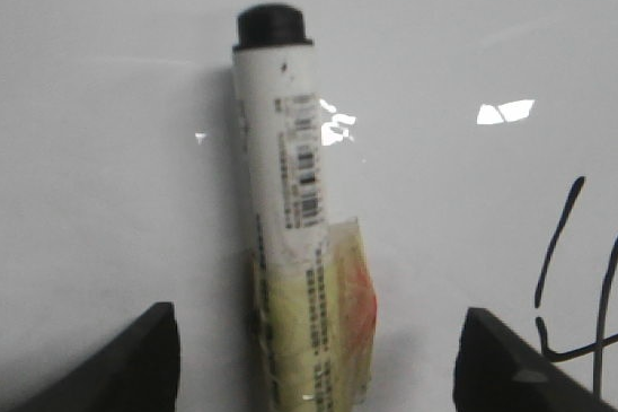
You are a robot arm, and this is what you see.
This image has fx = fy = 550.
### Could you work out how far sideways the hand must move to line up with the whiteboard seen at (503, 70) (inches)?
1.8 right

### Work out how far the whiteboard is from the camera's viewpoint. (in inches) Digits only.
5.5

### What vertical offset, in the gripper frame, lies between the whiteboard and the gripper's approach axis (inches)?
2.0 up

